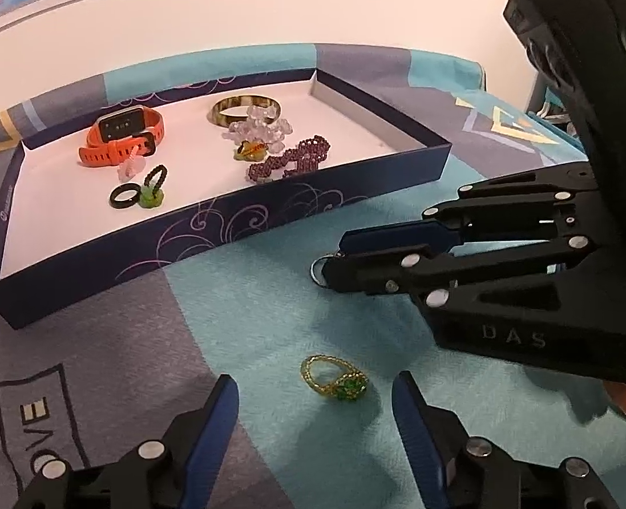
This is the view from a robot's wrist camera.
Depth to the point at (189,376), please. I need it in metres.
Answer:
0.127 metres
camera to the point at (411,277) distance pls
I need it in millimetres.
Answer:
122 millimetres
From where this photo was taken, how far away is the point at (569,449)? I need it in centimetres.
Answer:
11.0 centimetres
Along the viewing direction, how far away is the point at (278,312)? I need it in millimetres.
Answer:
154 millimetres
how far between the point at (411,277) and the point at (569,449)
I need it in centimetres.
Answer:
11.5 centimetres
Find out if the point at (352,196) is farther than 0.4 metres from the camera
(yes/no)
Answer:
No
